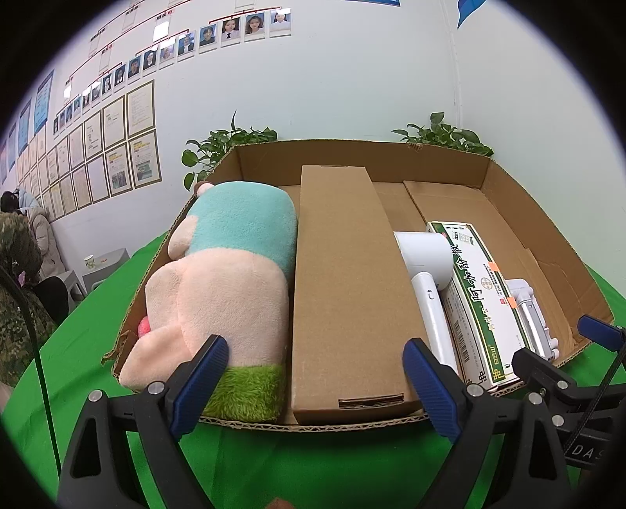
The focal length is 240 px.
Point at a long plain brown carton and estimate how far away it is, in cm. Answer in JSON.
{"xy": [355, 304], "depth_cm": 14.0}
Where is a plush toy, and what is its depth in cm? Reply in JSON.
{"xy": [227, 283], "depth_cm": 12.5}
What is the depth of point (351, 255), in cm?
16.8
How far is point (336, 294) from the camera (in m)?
0.145
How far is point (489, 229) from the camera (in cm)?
28.7
